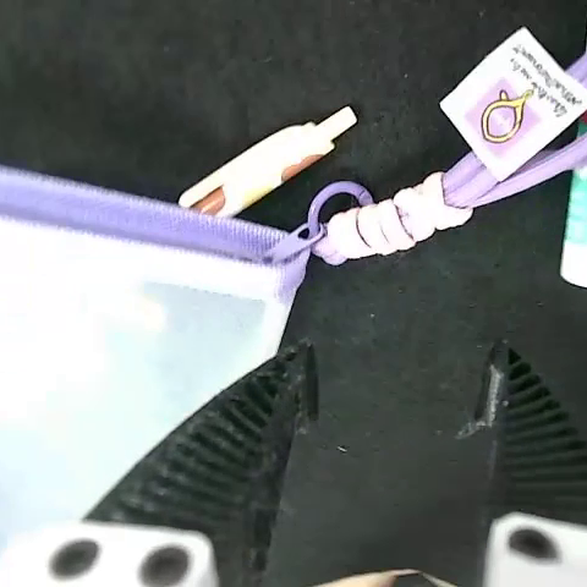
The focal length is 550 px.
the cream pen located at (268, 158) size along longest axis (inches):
2
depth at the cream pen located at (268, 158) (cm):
17
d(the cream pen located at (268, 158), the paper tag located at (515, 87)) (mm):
75
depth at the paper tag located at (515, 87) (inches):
6
